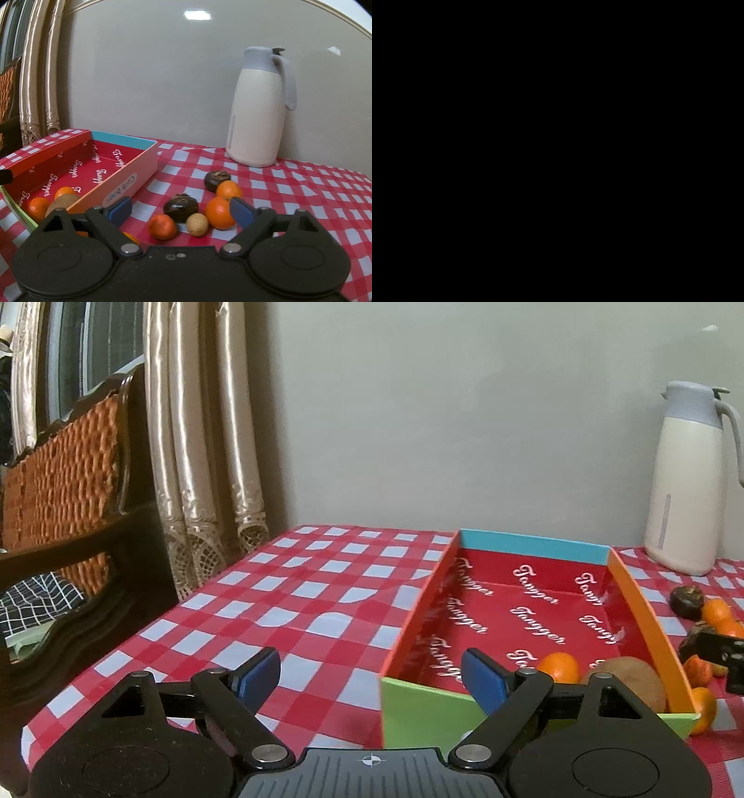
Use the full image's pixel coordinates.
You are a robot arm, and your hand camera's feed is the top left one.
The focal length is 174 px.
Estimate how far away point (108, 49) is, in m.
0.475
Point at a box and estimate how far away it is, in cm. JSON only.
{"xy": [130, 176], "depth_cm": 22.7}
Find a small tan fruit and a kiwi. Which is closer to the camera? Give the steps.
Small tan fruit: at (197, 225), depth ≈ 17.8 cm
Kiwi: at (62, 201), depth ≈ 14.2 cm
Depths: 14.2 < 17.8
Answer: kiwi
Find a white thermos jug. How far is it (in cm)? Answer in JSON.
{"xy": [258, 111], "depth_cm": 31.7}
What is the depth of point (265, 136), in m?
0.332
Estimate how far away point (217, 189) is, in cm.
23.7
